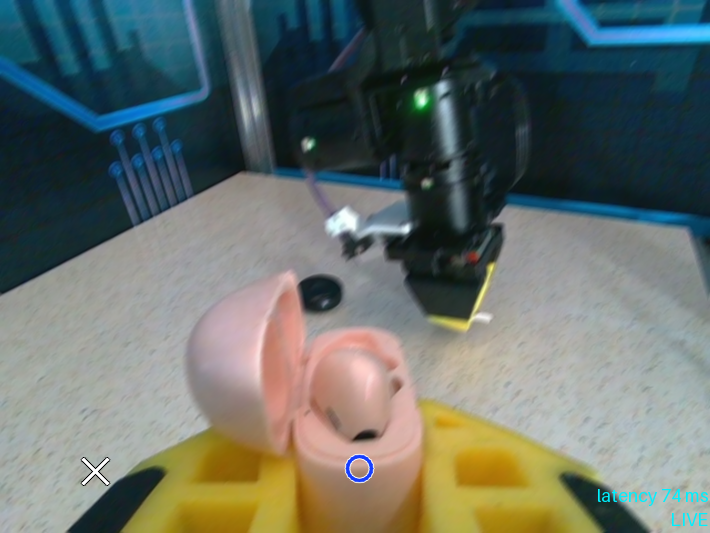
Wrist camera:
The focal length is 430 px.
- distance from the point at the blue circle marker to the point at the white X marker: 31 centimetres.
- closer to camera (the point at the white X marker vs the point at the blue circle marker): The point at the blue circle marker.
